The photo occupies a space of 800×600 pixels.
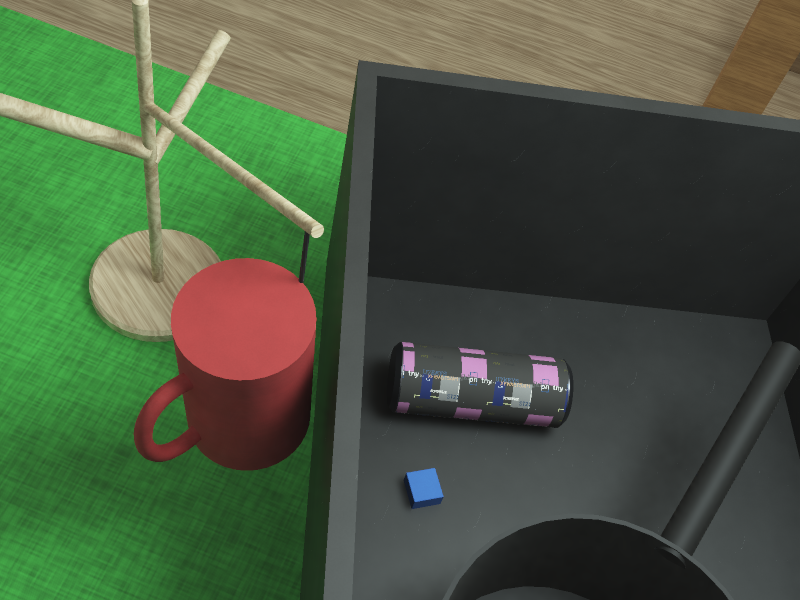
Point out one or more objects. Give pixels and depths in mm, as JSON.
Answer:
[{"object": "can", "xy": [479, 385], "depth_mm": 726}, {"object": "block", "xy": [423, 488], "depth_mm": 711}]

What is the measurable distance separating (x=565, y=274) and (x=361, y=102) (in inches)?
10.56

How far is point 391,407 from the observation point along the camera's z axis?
0.736 m

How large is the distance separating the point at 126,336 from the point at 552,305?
0.349 m

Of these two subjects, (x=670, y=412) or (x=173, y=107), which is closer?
(x=173, y=107)

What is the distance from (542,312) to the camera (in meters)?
0.836

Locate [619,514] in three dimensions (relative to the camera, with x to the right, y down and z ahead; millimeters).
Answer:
(163, 159, 738)

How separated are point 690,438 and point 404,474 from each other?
0.234 m

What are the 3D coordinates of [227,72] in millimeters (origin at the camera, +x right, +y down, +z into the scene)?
(-347, -457, 1998)

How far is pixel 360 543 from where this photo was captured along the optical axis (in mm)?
693

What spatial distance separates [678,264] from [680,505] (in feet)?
0.819

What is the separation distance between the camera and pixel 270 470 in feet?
2.355

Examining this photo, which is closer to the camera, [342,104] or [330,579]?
[330,579]

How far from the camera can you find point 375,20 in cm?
216.3

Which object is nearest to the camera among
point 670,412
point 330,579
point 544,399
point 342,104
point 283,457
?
point 330,579

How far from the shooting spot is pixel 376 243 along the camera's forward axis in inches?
31.28

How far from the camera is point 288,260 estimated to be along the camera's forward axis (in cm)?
83.0

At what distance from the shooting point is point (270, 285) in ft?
1.766
